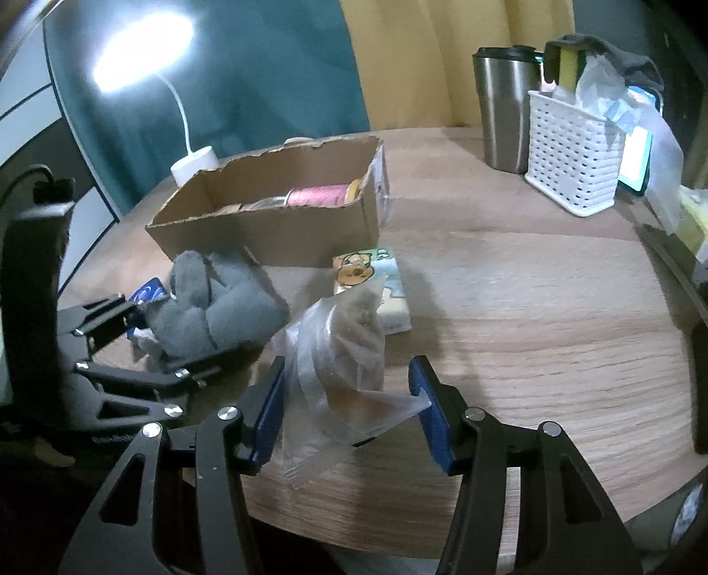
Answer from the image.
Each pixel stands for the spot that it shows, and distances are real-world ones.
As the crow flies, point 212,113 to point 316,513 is 71.2 cm.
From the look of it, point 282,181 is 30.3 cm from the camera.
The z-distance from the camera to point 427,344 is 16.6 cm.
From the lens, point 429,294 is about 19.2 cm away.
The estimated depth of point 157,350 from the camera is 18.0 cm.
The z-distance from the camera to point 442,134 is 41.5 cm.
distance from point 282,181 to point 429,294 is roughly 22.4 cm
